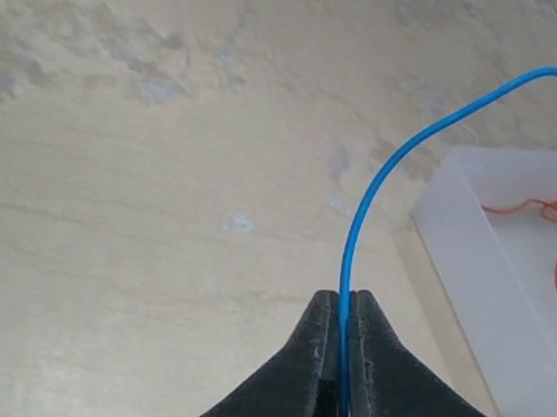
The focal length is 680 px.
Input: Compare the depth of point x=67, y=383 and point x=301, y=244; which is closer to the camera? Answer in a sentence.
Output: The nearer one is point x=67, y=383.
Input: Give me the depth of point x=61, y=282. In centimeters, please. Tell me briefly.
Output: Close to 33.0 cm.
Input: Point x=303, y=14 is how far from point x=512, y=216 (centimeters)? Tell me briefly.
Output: ~22.9 cm
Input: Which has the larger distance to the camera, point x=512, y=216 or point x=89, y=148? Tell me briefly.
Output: point x=512, y=216
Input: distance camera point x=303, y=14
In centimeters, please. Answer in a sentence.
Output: The camera is 53.9 cm from point x=303, y=14.
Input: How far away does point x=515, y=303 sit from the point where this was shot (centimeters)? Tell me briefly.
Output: Looks like 33.8 cm.
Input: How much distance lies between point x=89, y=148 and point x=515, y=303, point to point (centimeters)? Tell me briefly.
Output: 24.7 cm or so.
